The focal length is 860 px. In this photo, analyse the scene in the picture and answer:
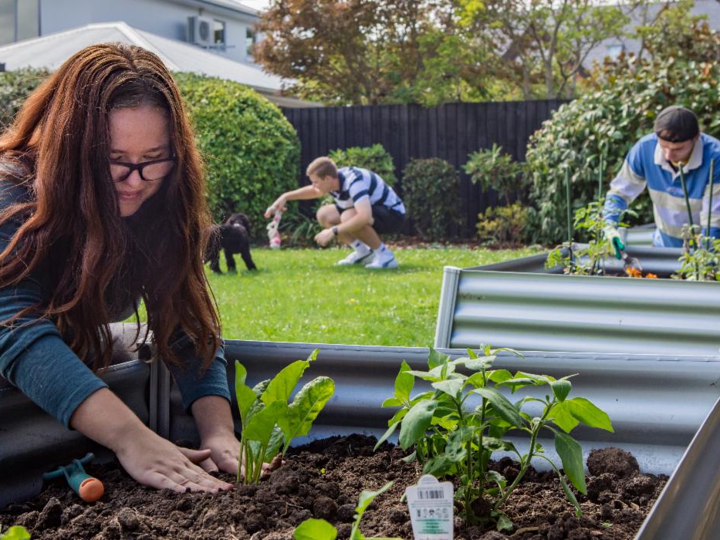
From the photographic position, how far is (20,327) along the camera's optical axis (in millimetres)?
1617

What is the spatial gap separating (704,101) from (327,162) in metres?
4.04

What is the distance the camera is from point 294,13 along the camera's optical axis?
19189 mm

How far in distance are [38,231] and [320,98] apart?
2034 centimetres

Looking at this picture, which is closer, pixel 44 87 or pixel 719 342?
pixel 44 87

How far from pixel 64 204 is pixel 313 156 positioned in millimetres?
14180

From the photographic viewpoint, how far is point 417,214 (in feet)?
46.1

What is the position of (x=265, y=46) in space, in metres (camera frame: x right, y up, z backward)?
(-2.17, 5.15, -19.90)

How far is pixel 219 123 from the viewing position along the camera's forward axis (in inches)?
535

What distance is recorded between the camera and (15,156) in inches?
73.3

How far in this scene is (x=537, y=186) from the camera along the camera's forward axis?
455 inches

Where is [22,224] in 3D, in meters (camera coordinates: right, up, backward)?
(-0.67, 0.09, -1.71)

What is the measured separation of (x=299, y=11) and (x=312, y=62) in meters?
1.25

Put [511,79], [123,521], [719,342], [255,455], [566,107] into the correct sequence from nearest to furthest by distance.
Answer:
[123,521], [255,455], [719,342], [566,107], [511,79]

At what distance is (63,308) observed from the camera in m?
1.68

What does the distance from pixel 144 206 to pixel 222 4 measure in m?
28.7

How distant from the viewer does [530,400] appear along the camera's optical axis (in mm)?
1701

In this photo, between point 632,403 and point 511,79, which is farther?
point 511,79

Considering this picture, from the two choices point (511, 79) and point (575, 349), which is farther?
point (511, 79)

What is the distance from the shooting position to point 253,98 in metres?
14.1

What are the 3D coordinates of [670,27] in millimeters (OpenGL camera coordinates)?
(7132, 5566, -19887)

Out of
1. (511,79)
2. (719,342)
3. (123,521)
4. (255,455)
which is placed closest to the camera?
(123,521)

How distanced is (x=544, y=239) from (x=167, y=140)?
10.3 metres
